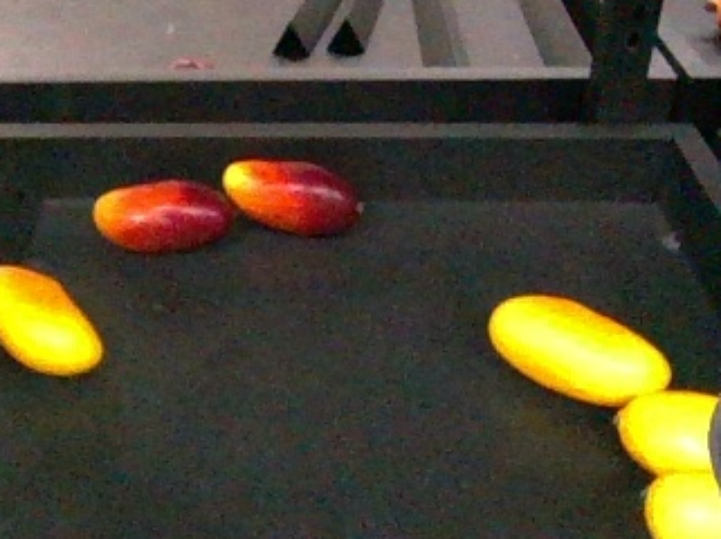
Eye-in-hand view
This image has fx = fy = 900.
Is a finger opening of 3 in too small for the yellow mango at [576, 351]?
No.
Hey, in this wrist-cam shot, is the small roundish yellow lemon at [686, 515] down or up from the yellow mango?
down
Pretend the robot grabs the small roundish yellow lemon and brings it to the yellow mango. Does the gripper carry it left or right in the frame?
left
